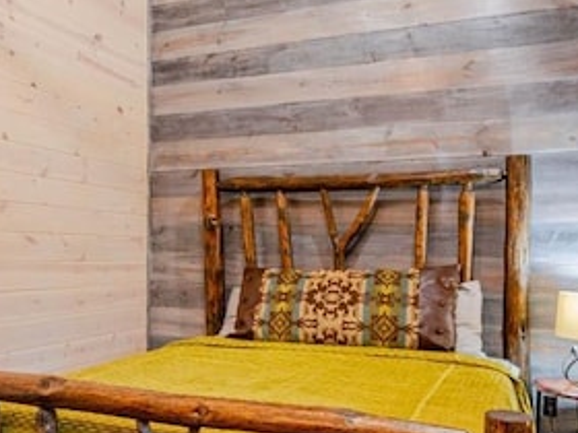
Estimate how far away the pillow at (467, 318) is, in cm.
284.2
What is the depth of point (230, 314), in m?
3.292
